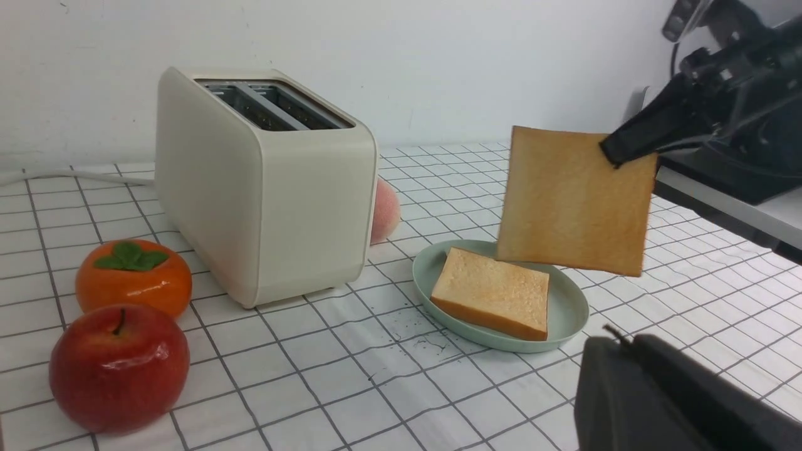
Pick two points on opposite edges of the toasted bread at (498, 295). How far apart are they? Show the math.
Physical size ≈ 11.0 cm
Opposite edges: (438, 278), (547, 310)
Size in the image = √((547 − 438)² + (310 − 278)²) = 114 px
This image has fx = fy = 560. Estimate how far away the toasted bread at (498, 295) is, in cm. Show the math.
Distance = focal length × physical size ÷ size in the image = 560 × 11.0 ÷ 114 = 54.0 cm
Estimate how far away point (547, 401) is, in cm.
46.2
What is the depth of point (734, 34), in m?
0.438
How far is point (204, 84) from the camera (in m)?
0.530
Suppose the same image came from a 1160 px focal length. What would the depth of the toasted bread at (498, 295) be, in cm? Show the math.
Distance = focal length × physical size ÷ size in the image = 1160 × 11.0 ÷ 114 = 111.9 cm
